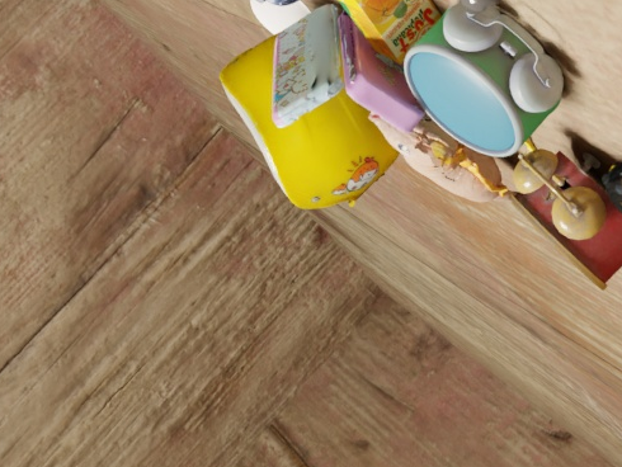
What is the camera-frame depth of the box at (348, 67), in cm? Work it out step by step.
Edge pixels: (272, 114), (424, 114)
Physical size parallel to the image plane ≈ 14.2 cm
Size in pixels = 424 - 272 = 152 px
Focal length ≈ 1160 px
Depth = focal length × physical size / size in pixels = 1160 × 14.2 / 152 = 108.4 cm
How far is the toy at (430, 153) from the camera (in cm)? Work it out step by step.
Edge pixels: (369, 117), (508, 194)
Physical size parallel to the image plane ≈ 15.8 cm
Size in pixels = √((508 - 369)² + (194 - 117)²) = 159 px
Depth = focal length × physical size / size in pixels = 1160 × 15.8 / 159 = 115.3 cm
